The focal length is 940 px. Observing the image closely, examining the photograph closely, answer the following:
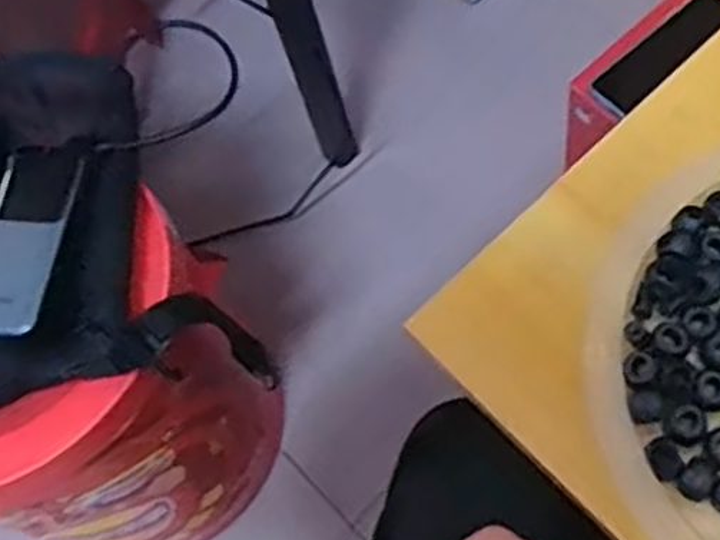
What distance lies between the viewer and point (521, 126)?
3.506 ft

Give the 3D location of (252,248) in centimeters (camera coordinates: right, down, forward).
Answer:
(-11.3, -2.6, 103.3)

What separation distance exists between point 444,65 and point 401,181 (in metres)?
0.155

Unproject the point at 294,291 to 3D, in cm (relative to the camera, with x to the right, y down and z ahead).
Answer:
(-6.9, 2.1, 104.2)

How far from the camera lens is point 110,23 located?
3.806ft

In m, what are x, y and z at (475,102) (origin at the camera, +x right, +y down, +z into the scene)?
(0.136, -0.197, 1.081)

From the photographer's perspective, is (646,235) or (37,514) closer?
(646,235)

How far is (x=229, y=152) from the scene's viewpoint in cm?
112.4

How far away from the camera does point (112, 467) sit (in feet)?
2.214

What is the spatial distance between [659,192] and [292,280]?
649mm

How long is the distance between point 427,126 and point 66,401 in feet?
1.896

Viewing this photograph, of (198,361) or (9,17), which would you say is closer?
(198,361)

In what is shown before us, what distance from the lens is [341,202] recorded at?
1.050 m

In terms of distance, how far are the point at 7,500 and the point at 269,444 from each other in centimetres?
29.5

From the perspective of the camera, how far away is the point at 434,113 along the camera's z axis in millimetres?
1077

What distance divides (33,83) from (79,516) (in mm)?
316

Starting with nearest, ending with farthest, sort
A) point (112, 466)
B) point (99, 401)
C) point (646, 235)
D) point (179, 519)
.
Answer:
point (646, 235) < point (99, 401) < point (112, 466) < point (179, 519)

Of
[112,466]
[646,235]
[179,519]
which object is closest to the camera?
[646,235]

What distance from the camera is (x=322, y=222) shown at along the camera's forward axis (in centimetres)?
104.7

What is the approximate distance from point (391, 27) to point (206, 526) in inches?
23.25

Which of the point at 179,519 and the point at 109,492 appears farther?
the point at 179,519

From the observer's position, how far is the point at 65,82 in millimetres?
714

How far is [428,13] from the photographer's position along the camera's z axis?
1.119 m
